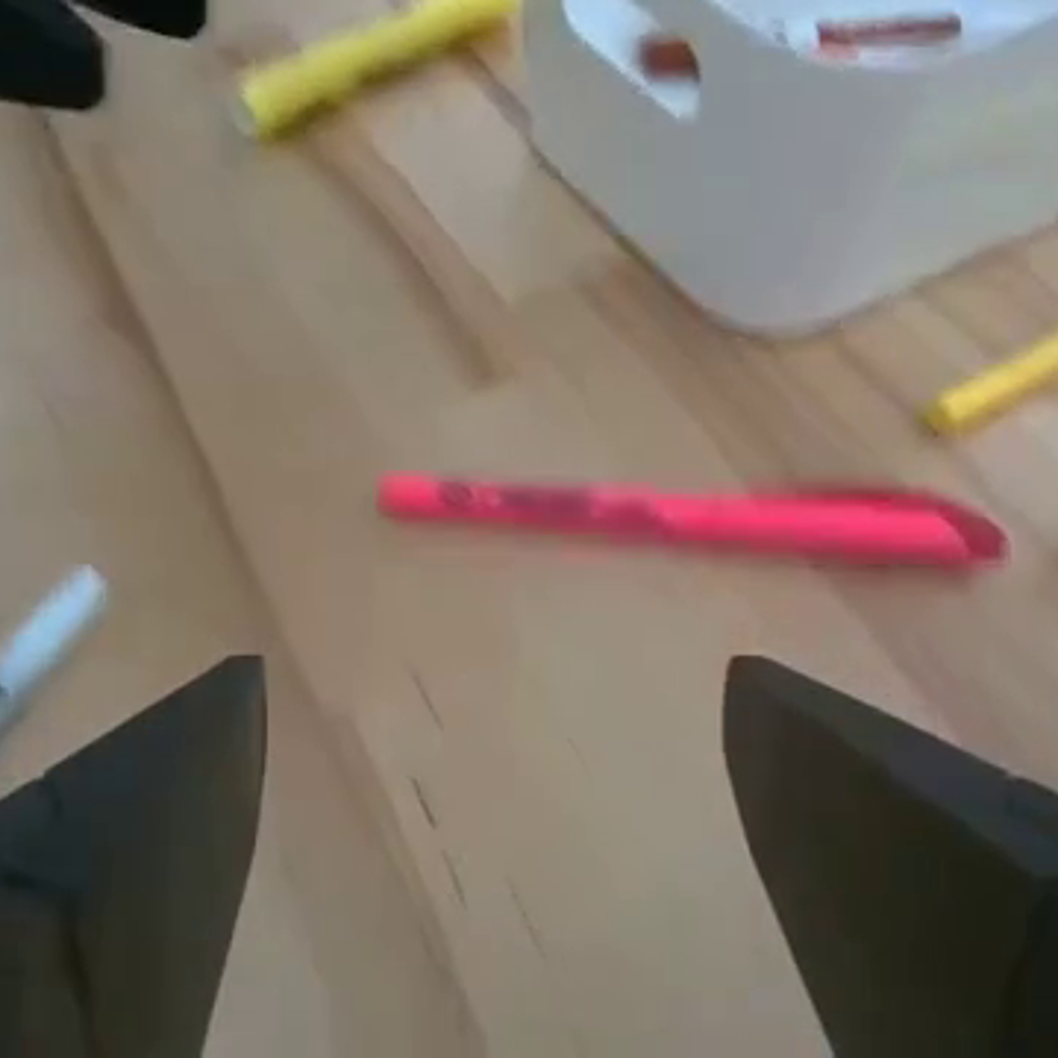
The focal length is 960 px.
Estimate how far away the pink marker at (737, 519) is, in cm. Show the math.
Actual span ≈ 13.6 cm
Opposite edges: (379, 503), (999, 531)
Span in the image = √((999 - 379)² + (531 - 503)²) = 621 px
Distance from the camera = focal length × actual span / span in the image = 960 × 13.6 / 621 = 21.0 cm
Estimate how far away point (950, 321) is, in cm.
25.5
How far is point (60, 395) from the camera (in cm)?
25.1
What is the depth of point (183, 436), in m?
0.242
